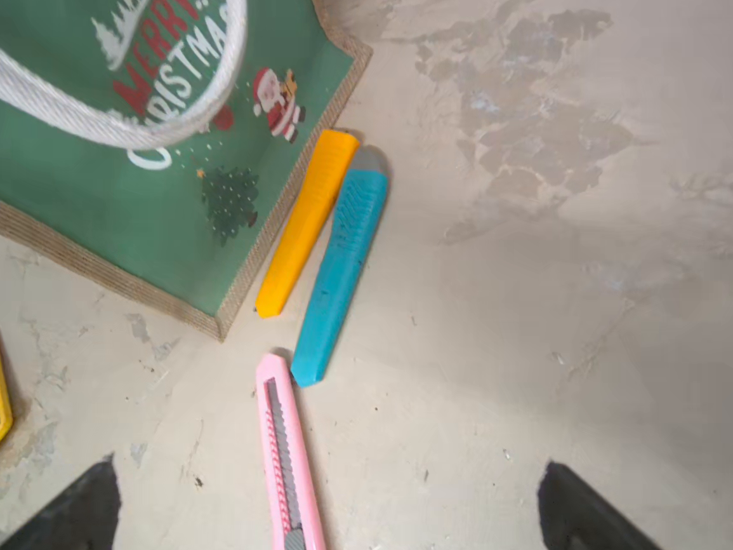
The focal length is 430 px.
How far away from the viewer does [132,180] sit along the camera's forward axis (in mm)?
239

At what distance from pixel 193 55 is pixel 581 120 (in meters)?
0.245

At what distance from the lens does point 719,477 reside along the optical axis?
0.207 metres

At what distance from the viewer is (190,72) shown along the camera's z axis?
25.7 cm

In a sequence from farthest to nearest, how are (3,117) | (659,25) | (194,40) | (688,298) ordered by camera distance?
1. (659,25)
2. (194,40)
3. (688,298)
4. (3,117)

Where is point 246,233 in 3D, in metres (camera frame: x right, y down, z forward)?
(-0.095, -0.031, 0.328)

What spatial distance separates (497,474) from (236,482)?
16.4cm

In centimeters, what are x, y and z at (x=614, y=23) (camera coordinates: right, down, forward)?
(15.9, -15.3, 28.6)

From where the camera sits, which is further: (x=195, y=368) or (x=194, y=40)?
(x=195, y=368)

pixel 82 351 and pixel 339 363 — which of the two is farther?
pixel 82 351

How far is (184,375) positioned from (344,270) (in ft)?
0.498

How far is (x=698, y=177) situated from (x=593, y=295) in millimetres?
80

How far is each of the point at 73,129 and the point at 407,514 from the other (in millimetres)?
246

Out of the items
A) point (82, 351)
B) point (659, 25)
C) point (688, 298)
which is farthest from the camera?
point (82, 351)

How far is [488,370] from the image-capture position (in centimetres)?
25.1

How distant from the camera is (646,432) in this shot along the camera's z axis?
220mm

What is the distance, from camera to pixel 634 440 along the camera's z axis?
221 mm

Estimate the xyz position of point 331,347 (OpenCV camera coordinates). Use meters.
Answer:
(-0.024, 0.044, 0.283)

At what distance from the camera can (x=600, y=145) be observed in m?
0.265

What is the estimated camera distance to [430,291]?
275 millimetres

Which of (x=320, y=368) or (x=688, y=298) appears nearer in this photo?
(x=688, y=298)

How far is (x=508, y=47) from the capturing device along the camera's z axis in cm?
30.8

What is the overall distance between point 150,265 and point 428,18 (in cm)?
27.9
